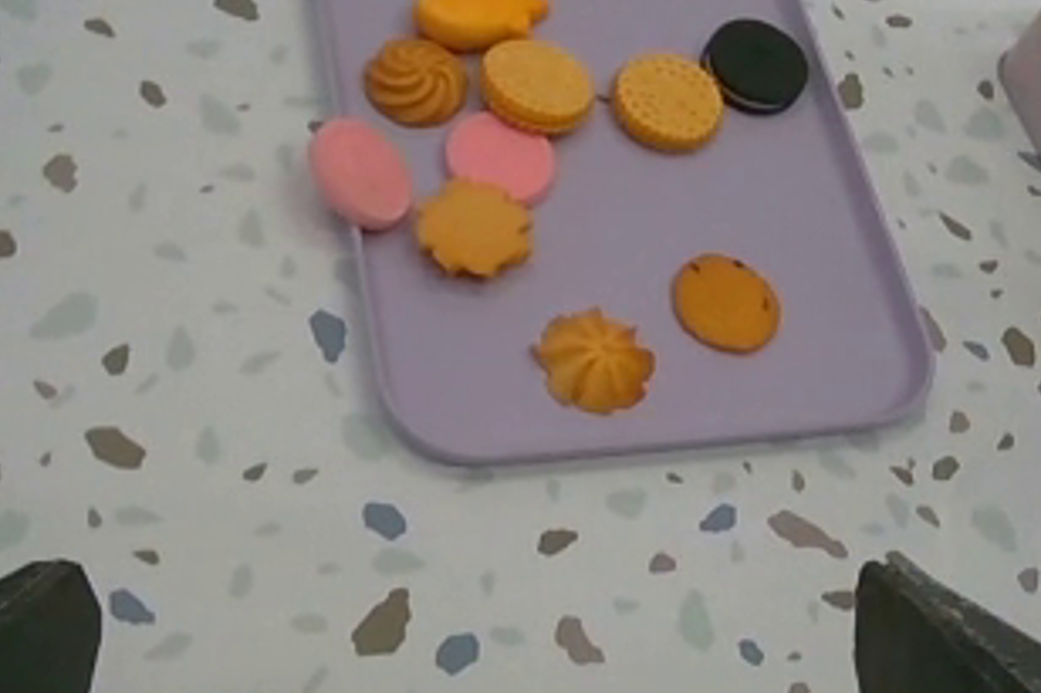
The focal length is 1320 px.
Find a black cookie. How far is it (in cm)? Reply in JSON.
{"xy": [748, 55], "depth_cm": 57.1}
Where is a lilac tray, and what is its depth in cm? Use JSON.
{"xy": [779, 197], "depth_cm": 55.2}
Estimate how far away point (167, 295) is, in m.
0.467
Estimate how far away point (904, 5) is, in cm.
63.3
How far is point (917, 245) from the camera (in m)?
0.561
